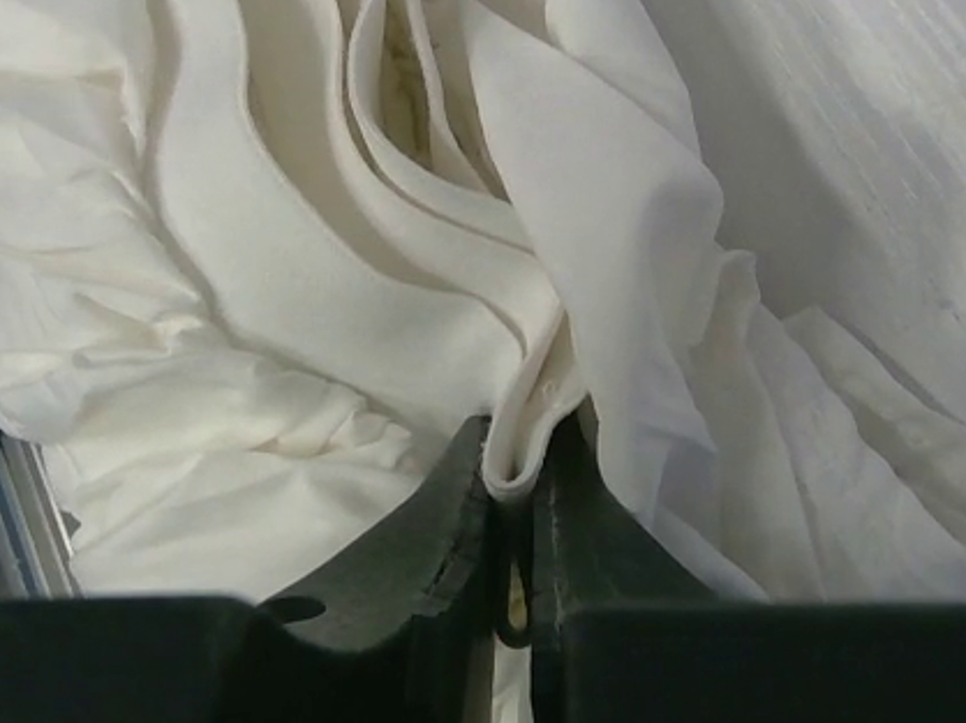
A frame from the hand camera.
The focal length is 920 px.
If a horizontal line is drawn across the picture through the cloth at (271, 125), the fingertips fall below it.
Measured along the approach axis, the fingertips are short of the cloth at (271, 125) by 2.8 centimetres.
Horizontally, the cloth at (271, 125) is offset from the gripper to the left.
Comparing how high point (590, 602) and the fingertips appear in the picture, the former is lower.
